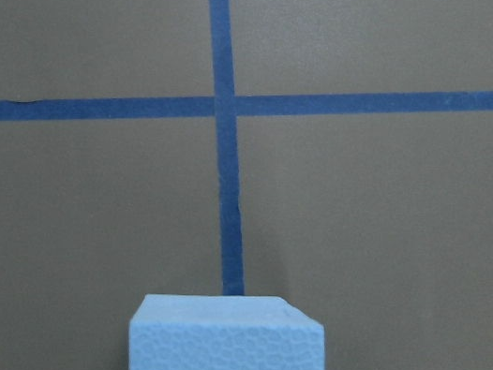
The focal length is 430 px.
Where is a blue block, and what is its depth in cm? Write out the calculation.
Pixel: (198, 343)
Edges: (129, 342), (323, 342)
Span in the image = 323 - 129 = 194 px
Physical span ~ 5.8 cm
Distance from the camera = focal length * physical span / span in the image = 430 * 5.8 / 194 = 12.9 cm
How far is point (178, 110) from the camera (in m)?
0.204
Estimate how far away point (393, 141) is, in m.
0.205
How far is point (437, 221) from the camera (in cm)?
20.0
